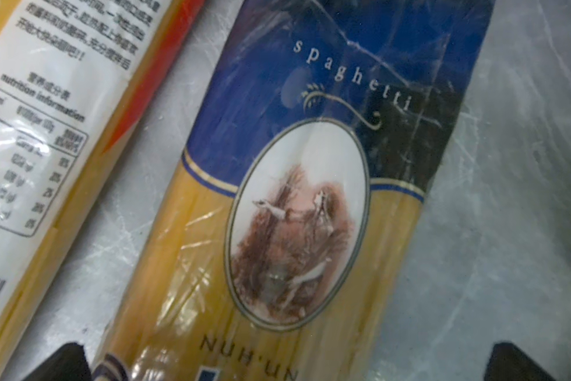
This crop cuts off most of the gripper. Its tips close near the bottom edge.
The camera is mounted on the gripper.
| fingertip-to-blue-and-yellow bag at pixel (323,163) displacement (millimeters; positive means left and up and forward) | -10, 31, 36 |
